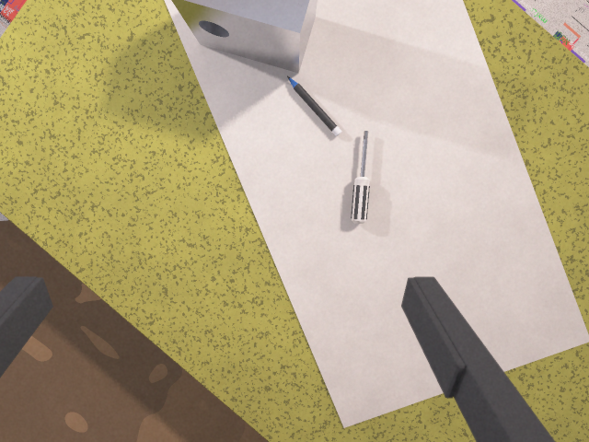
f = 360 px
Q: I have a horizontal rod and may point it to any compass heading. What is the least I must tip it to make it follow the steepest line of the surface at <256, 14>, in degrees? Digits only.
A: 0
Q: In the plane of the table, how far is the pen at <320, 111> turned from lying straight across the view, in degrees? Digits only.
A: 48
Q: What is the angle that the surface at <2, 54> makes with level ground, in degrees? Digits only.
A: 0
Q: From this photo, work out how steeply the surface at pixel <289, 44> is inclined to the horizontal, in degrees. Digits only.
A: 90
